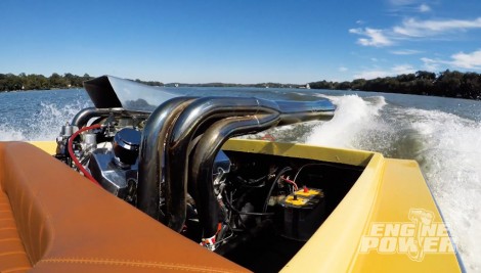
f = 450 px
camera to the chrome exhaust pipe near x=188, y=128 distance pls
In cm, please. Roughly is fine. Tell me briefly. The chrome exhaust pipe near x=188, y=128 appears at a camera distance of 132 cm.
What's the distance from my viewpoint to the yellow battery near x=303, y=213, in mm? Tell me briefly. The yellow battery near x=303, y=213 is at a depth of 2000 mm.
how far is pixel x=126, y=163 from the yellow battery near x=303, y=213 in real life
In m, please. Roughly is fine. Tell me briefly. The 3D distance between the yellow battery near x=303, y=213 and pixel x=126, y=163 comes to 0.82 m.
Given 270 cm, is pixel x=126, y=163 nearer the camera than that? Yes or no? Yes
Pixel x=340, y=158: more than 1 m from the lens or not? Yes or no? Yes
